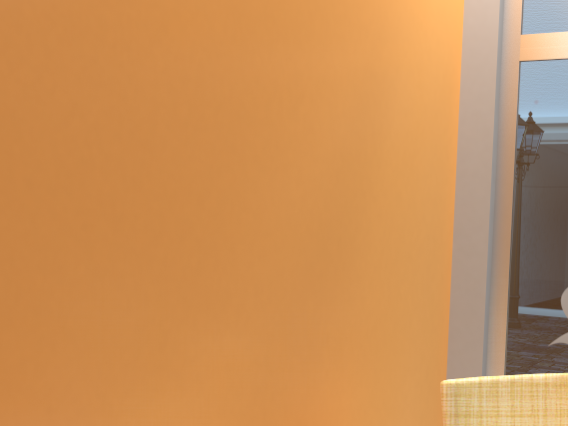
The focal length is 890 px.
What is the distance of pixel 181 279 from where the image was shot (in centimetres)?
277

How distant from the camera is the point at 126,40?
2.51 metres

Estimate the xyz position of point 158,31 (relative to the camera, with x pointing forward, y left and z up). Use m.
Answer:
(2.63, 0.37, 0.54)

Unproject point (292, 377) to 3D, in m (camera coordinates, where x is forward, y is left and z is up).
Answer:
(3.42, -0.03, -0.64)

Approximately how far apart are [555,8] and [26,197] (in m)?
3.52

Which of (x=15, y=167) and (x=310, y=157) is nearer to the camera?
(x=15, y=167)

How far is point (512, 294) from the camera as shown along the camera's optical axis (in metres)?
4.88

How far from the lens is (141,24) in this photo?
256cm

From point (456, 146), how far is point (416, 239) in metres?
0.75

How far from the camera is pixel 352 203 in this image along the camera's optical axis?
3.83 m

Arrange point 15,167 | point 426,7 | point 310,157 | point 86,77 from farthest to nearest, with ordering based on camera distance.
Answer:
1. point 426,7
2. point 310,157
3. point 86,77
4. point 15,167

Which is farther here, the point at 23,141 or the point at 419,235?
the point at 419,235

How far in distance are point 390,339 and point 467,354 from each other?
2.77 feet

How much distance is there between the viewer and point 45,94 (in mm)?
2240

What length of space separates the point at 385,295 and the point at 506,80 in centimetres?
154

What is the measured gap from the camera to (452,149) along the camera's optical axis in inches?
193

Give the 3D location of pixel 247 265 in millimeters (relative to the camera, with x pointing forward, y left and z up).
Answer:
(3101, 130, -186)

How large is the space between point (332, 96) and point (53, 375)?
1800 millimetres

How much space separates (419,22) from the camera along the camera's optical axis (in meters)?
4.41

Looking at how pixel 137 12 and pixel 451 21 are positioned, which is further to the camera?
pixel 451 21

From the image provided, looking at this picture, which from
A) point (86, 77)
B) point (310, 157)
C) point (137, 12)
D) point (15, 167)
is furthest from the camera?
point (310, 157)

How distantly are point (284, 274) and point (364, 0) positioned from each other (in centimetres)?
131

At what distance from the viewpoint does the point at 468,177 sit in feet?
16.2
